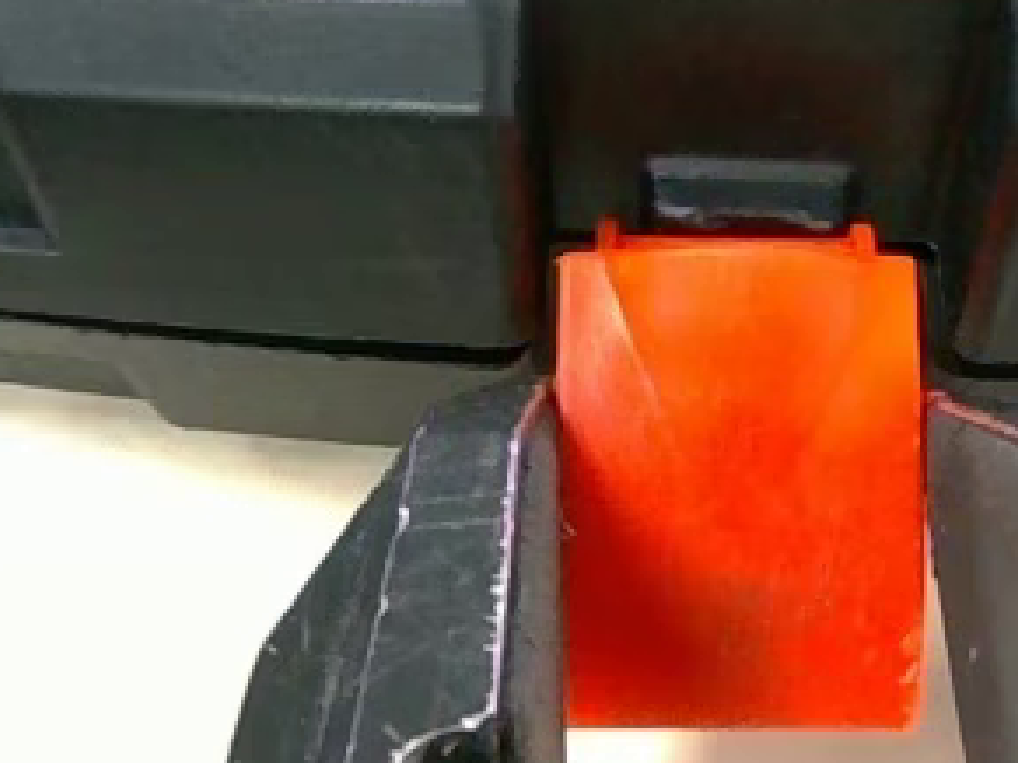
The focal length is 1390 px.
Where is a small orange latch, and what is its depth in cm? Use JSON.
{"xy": [743, 411], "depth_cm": 10.0}
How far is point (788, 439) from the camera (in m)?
0.100
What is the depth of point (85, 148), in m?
0.100
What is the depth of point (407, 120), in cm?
9.4
